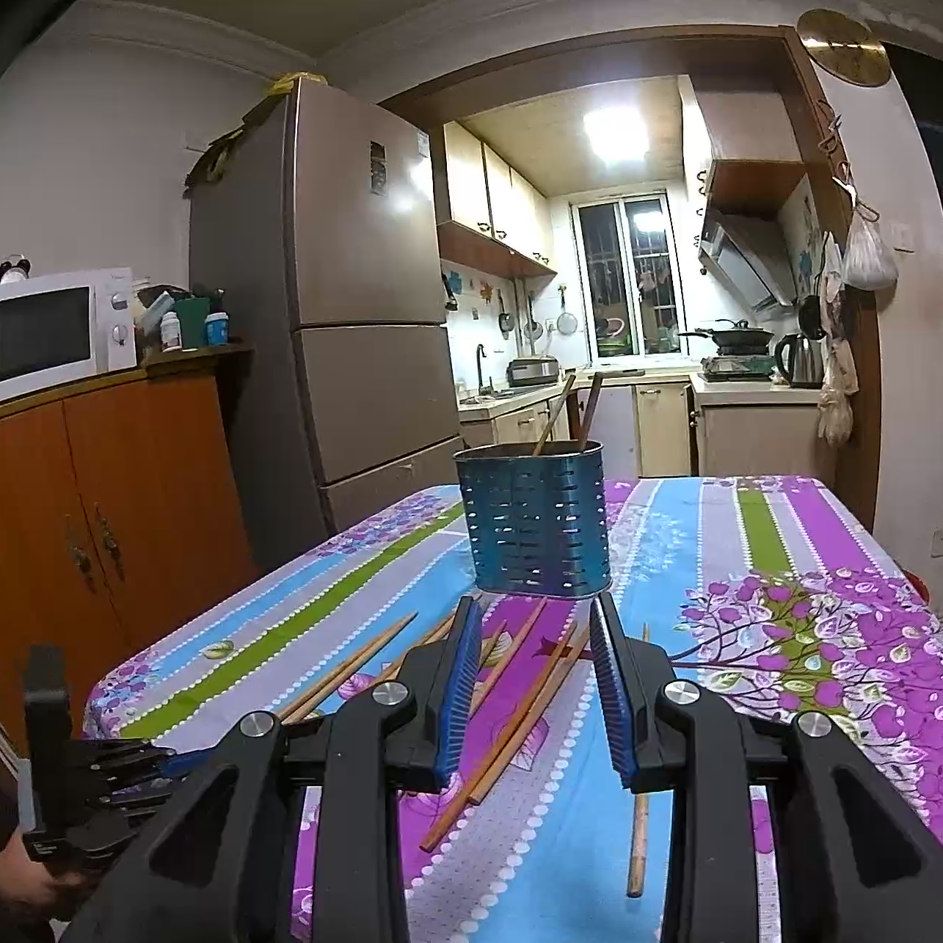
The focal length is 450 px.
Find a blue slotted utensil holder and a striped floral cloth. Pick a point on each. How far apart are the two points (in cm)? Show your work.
Blue slotted utensil holder: pixel (536, 527), depth ≈ 41.9 cm
Striped floral cloth: pixel (769, 599), depth ≈ 35.1 cm
Offset across the image ≈ 21.3 cm
Depth offset = 41.9 − 35.1 = 6.8 cm
Total distance = √(offset across the image² + depth offset²) = √(21.3² + 6.8²) = 22.4 cm
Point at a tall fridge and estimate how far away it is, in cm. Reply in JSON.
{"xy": [316, 232], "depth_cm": 80.7}
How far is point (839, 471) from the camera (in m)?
1.330
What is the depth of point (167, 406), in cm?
73.1
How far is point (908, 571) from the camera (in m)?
1.115
